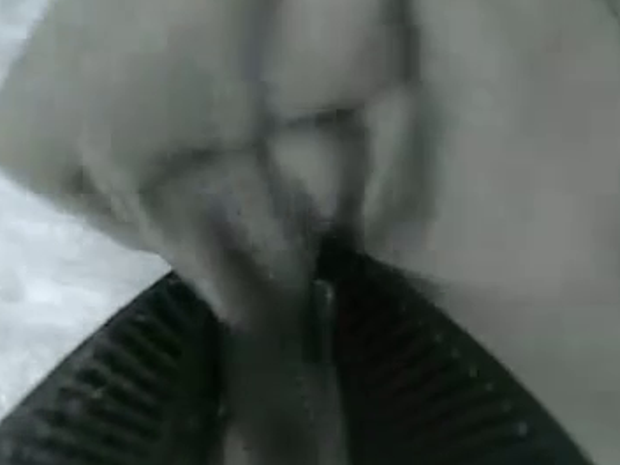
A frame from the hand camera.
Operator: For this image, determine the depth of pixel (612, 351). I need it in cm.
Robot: Estimated at 12.9 cm.
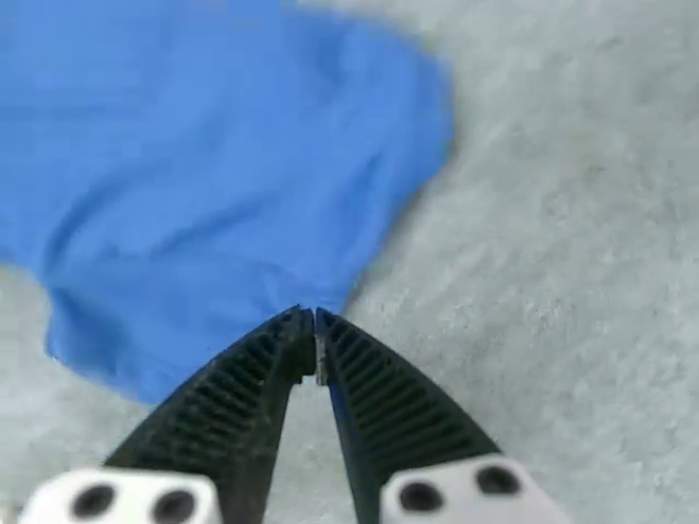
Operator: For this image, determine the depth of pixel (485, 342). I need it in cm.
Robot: Estimated at 26.3 cm.
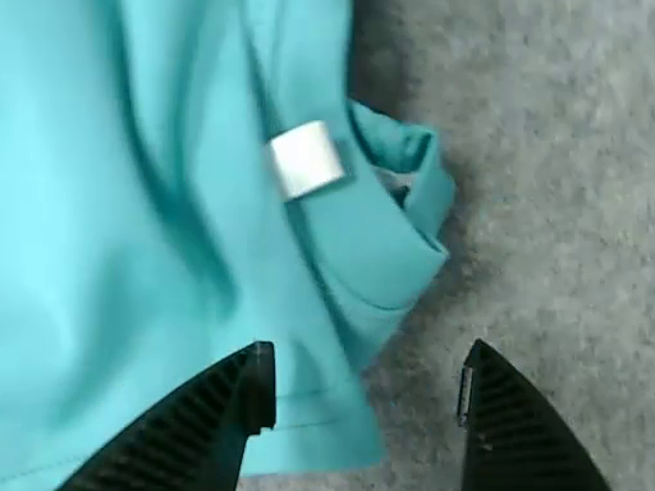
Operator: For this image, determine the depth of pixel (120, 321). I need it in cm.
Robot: Estimated at 14.7 cm.
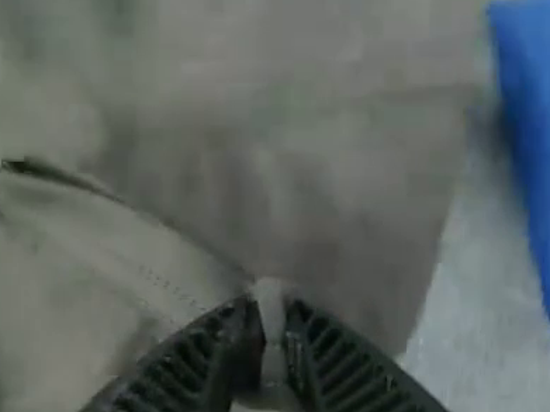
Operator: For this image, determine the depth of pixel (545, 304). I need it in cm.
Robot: Estimated at 22.9 cm.
